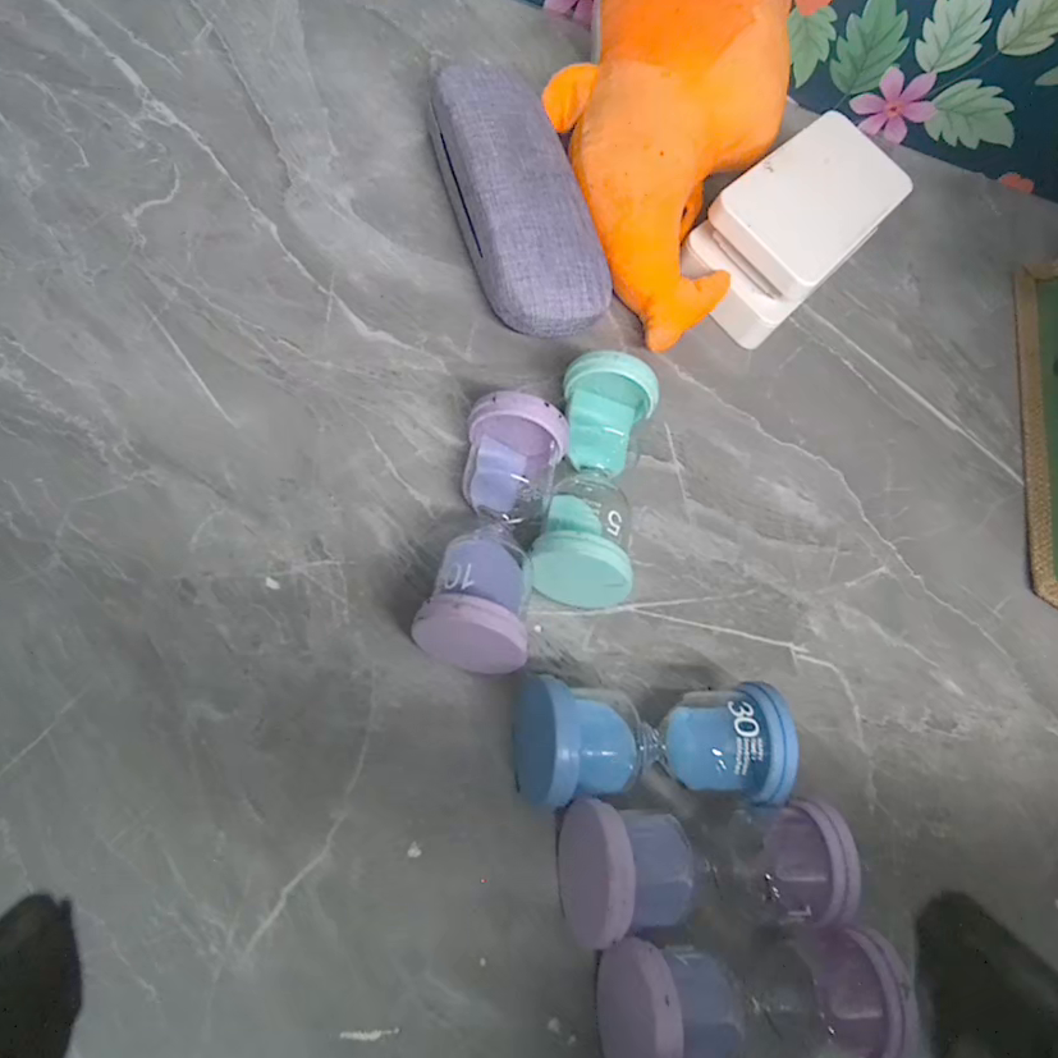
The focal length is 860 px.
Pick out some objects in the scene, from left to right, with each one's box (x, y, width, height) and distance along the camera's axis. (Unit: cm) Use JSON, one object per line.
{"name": "purple fabric case", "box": [432, 64, 180, 274], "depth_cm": 40.1}
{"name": "white plastic box", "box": [683, 113, 228, 236], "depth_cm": 43.9}

